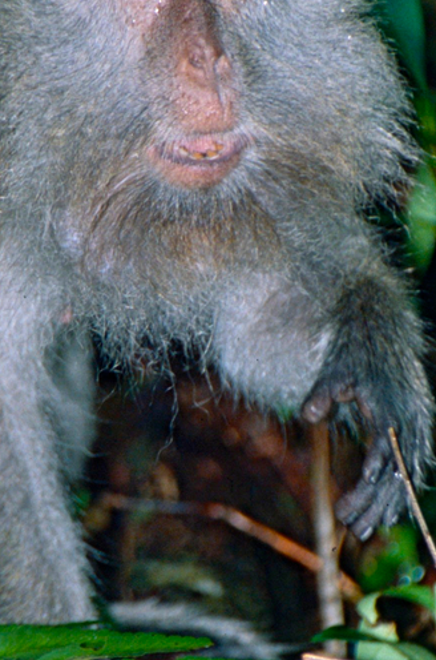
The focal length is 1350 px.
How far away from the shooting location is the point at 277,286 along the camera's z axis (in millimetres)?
3646

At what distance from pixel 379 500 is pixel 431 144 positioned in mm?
1053

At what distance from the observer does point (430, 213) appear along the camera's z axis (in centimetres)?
362

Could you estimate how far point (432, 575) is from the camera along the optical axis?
4037 mm

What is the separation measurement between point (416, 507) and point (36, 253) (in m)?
1.13

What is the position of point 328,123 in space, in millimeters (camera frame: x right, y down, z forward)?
(278, -520, 3422)

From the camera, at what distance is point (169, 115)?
10.4 feet

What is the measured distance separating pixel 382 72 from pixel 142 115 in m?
0.66

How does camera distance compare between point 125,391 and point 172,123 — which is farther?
point 125,391

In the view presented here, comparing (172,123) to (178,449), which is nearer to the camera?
(172,123)

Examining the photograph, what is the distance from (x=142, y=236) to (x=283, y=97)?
49cm

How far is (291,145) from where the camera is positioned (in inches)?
133

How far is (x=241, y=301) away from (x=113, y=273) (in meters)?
0.40

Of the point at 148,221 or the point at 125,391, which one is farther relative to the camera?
the point at 125,391

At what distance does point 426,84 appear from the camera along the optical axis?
4061 mm

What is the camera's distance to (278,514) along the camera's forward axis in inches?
173

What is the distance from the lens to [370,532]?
3379 millimetres

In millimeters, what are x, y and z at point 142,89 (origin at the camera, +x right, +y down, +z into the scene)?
(-179, -569, 3205)

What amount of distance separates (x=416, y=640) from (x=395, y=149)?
4.46 ft

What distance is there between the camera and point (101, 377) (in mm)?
4526

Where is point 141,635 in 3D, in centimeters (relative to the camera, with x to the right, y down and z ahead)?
(-15, 62, 270)
